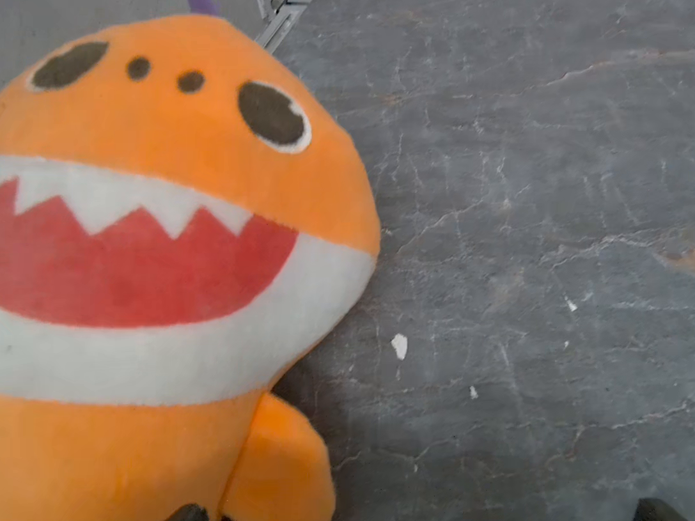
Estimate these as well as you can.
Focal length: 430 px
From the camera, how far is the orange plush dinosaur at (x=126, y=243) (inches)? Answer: That's 4.4 inches.
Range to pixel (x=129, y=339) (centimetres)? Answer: About 11.0 centimetres.
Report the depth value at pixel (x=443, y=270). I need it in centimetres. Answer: I'd say 18.5 centimetres.
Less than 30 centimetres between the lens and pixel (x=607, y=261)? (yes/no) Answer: Yes
